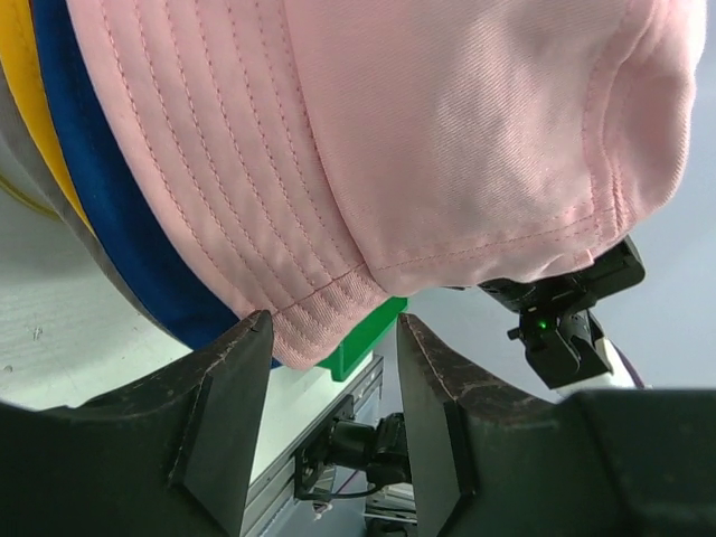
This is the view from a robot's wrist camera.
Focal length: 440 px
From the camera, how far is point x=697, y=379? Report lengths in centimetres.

73.0cm.

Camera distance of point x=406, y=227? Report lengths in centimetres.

15.5cm.

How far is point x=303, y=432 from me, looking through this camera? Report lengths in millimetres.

556mm.

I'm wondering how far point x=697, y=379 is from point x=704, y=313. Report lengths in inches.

4.5in.

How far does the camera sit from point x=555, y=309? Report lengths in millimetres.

378mm.

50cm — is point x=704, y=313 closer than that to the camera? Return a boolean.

False

